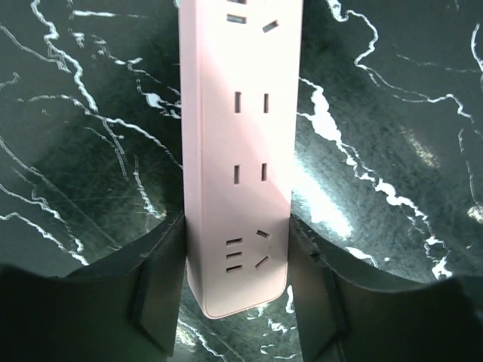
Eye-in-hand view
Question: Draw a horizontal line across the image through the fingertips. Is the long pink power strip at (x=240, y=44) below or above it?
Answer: Above.

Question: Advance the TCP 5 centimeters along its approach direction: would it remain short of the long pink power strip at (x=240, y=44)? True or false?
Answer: False.

